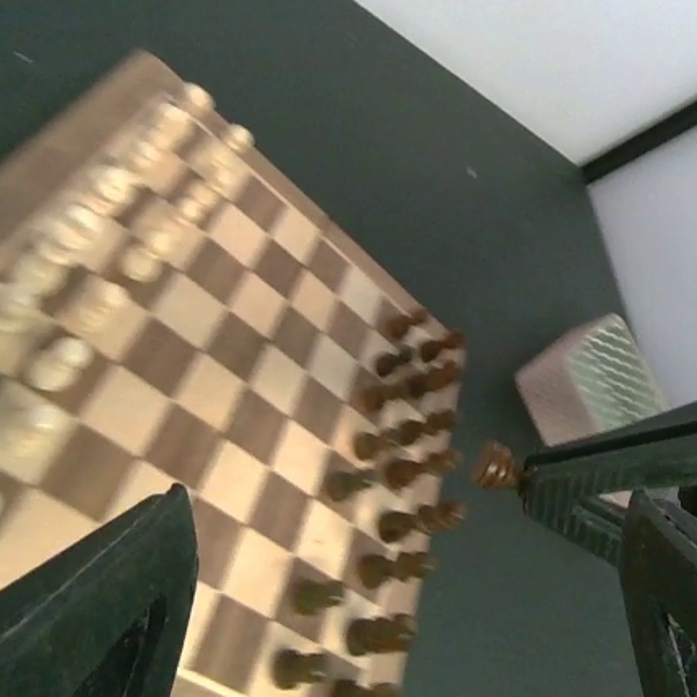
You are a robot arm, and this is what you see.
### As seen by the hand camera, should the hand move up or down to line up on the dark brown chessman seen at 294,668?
Down

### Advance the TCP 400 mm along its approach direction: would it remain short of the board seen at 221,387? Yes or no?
No

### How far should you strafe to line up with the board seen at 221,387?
93 mm left

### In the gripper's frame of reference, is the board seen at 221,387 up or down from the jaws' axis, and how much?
95 mm down

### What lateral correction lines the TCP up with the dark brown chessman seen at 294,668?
50 mm left

